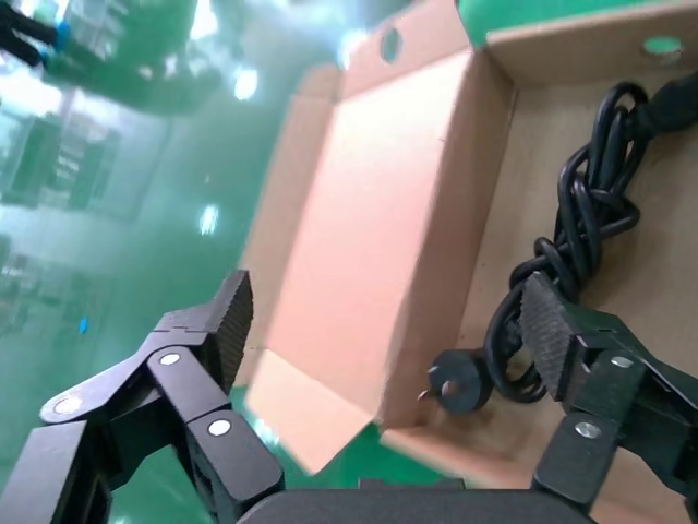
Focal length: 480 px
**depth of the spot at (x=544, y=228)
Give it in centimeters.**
Approximately 29.1 centimeters.

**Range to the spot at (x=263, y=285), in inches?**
Approximately 17.3 inches.

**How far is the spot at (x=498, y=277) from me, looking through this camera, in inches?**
Approximately 12.0 inches.

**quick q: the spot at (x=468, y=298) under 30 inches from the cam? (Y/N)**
Y.

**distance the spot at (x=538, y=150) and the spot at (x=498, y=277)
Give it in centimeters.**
Approximately 8.7 centimeters.

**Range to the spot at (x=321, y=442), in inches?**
Approximately 12.3 inches.

